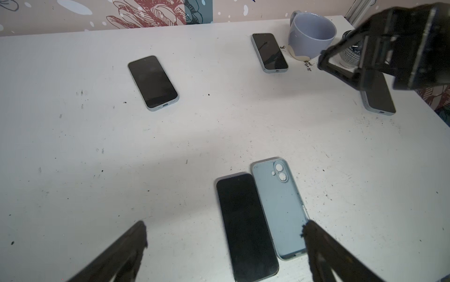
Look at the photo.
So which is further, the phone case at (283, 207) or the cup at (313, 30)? cup
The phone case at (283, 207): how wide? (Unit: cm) 7.6
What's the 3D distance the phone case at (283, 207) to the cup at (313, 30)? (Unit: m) 0.476
